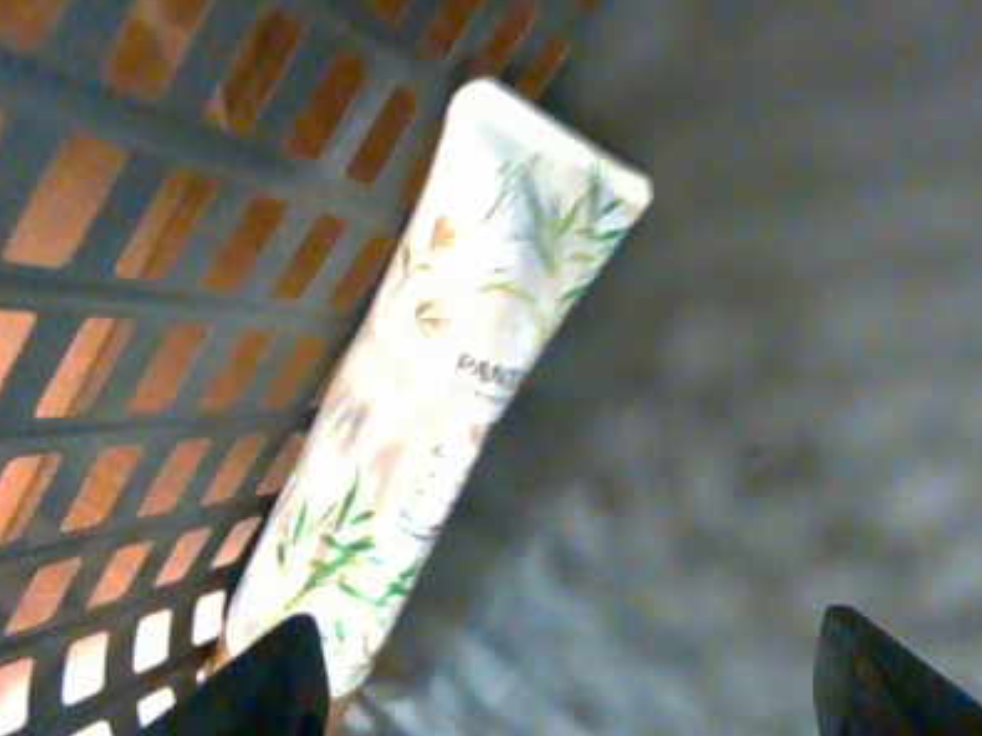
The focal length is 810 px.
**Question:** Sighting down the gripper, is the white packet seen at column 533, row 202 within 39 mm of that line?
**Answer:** Yes

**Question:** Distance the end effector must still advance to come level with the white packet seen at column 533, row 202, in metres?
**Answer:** 0.144 m

